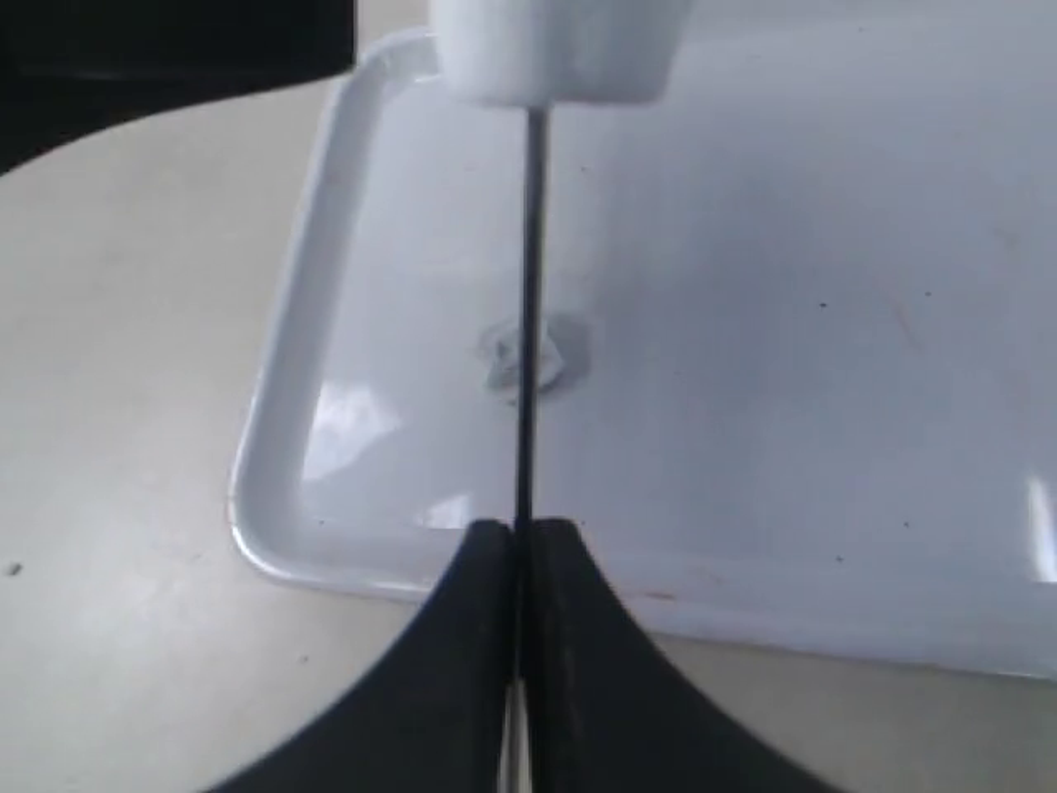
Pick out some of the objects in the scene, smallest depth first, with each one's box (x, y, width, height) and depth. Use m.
- white plastic tray: [231, 3, 826, 674], 0.217 m
- clear plastic piece: [481, 317, 84, 88], 0.230 m

